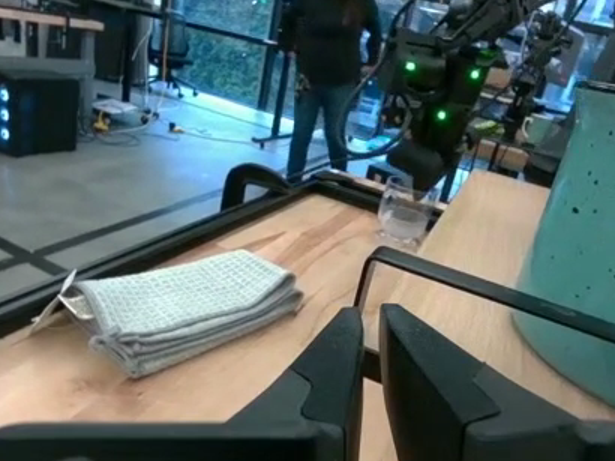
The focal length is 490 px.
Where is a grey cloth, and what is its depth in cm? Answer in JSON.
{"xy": [173, 311], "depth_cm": 38.2}
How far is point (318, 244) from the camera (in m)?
0.627
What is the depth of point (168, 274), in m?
0.429
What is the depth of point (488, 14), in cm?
53.9
